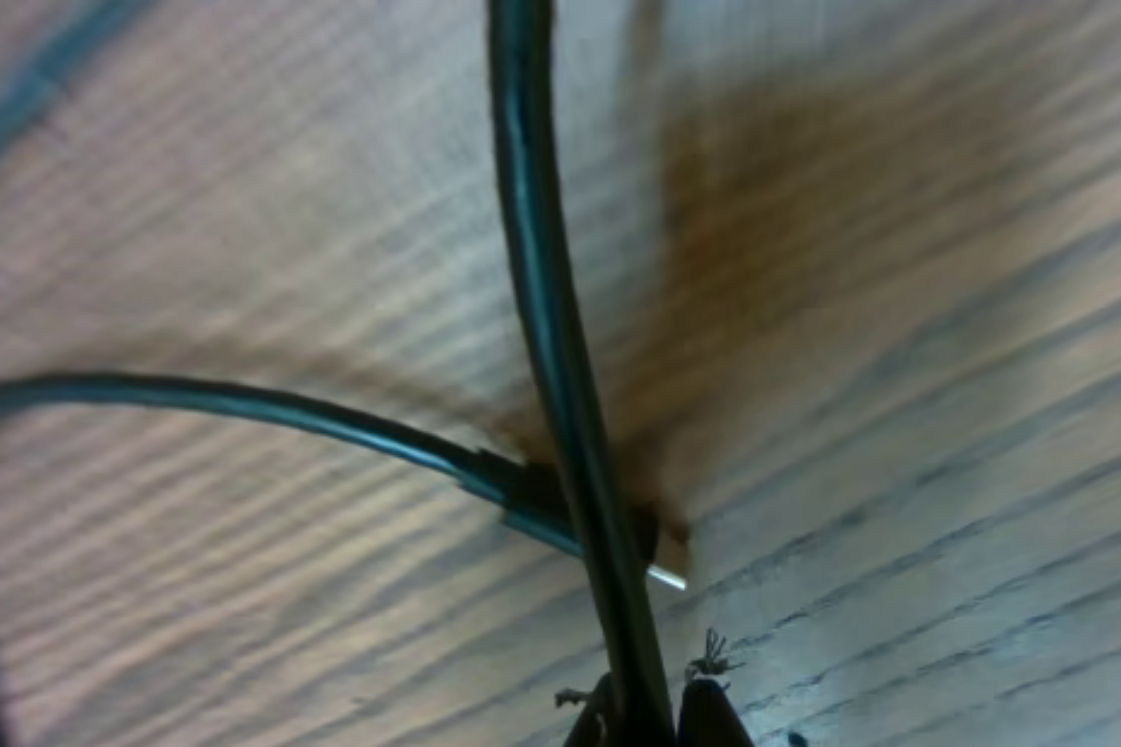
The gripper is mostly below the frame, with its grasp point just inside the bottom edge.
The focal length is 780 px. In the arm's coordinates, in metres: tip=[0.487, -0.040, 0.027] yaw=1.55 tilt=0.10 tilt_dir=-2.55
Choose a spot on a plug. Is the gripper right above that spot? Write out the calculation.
Plug: at (543, 509)
Going straight down, the gripper lands at: (688, 581)
Error right in the picture ≈ -0.021 m
Error up in the picture ≈ 0.013 m
Picture right, in the arm's axes = (cos(yaw), sin(yaw)) = (cos(1.55), sin(1.55)) = (0.021, 1.000)
Picture up, in the arm's axes = (-sin(yaw), cos(yaw)) = (-1.000, 0.021)
Move = error right * picture right + error up * picture up = -0.021 * (0.021, 1.000) + 0.013 * (-1.000, 0.021) = (-0.013, -0.021) m
New position = tip + move = (0.487, -0.040) + (-0.013, -0.021) = (0.474, -0.061) m
Distance to move = sqrt((-0.013)^2 + (-0.021)^2) = 0.025 m
Lined up (within 0.02 m)? 0.025 >= 0.02, so no
